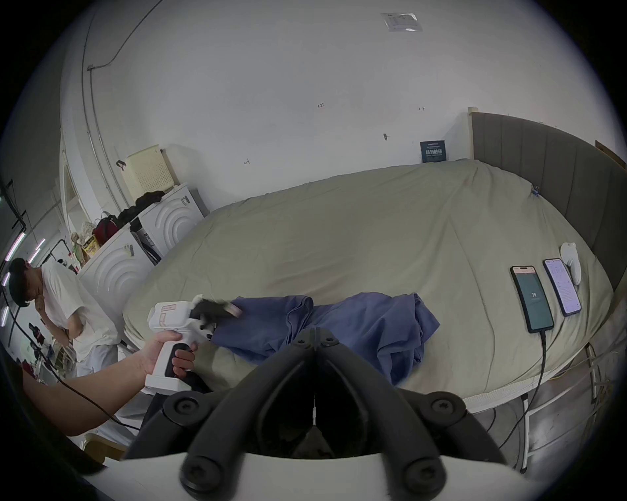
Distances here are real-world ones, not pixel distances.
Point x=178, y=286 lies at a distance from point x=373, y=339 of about 75.4 cm.
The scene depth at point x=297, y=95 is 91.4 cm.
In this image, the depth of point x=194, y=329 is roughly 28.8 cm.
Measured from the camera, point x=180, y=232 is 125.0 cm away.
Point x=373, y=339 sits 21.1 cm from the camera.
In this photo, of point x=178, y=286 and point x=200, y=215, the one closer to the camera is point x=178, y=286.
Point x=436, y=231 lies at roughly 43.3 cm from the camera.
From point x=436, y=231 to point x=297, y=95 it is 113.1 cm.
